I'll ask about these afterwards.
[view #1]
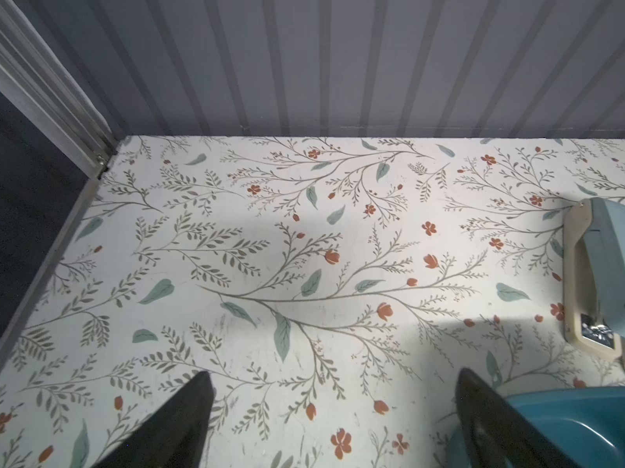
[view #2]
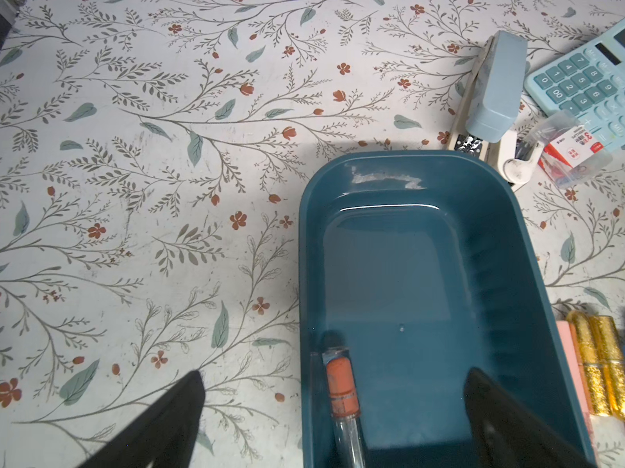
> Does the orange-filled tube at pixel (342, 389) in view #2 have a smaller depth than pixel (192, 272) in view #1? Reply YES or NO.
YES
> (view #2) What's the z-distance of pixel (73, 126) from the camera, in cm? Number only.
29.4
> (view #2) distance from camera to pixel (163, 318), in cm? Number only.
23.2
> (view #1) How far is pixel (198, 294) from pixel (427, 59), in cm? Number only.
34.8
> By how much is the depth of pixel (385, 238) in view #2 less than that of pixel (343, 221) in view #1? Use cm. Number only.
5.9
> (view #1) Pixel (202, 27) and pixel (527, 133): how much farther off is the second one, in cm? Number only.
7.9
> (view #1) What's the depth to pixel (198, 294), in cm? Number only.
26.6
